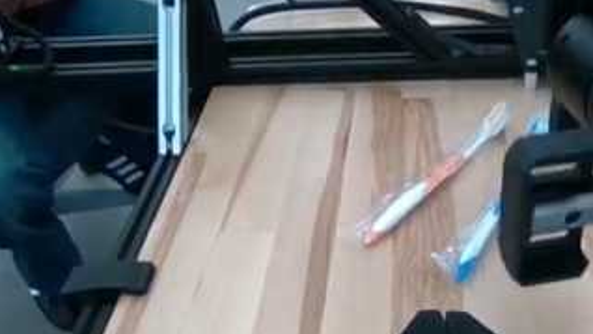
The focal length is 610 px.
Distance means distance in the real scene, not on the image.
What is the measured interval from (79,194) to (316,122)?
4.135ft

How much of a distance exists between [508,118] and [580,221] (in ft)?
1.108

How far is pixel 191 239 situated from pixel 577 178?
0.318m

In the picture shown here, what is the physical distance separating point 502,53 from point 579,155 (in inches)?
15.99

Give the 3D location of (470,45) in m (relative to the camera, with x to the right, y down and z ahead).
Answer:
(0.168, -0.117, 0.578)

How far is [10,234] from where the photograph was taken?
99.1 cm

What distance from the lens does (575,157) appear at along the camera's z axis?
18.4cm

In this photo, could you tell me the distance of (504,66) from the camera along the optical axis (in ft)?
1.840

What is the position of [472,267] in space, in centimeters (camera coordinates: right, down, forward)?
(11.8, 6.7, 39.2)

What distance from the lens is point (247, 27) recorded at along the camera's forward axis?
695 millimetres

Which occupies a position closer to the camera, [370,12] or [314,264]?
[314,264]

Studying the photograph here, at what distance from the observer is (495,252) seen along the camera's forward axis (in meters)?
0.399

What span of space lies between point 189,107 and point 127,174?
3.691 ft

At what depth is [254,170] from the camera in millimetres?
510

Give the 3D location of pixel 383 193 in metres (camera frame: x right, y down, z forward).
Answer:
(0.068, 0.020, 0.465)

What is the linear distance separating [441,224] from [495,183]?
0.204 feet

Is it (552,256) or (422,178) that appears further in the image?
(422,178)

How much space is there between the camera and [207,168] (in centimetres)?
52.1

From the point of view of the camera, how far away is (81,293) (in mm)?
422

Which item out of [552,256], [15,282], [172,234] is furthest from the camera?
[15,282]

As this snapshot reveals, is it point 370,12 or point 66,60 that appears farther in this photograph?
point 66,60

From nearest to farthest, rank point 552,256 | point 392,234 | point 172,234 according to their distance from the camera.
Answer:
point 552,256 → point 392,234 → point 172,234

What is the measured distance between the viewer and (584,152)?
18.4cm
